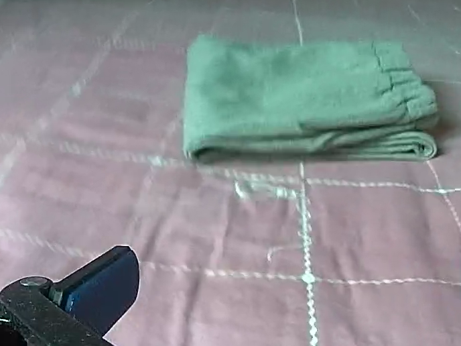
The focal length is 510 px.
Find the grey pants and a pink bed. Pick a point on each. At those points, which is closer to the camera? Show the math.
Grey pants: pixel (305, 100), depth: about 60.3 cm
Pink bed: pixel (104, 204), depth: about 43.0 cm
Comparison: 43.0 < 60.3
Closer: pink bed
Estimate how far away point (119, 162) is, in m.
0.492
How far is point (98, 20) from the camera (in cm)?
83.4
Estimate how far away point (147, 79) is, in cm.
67.2
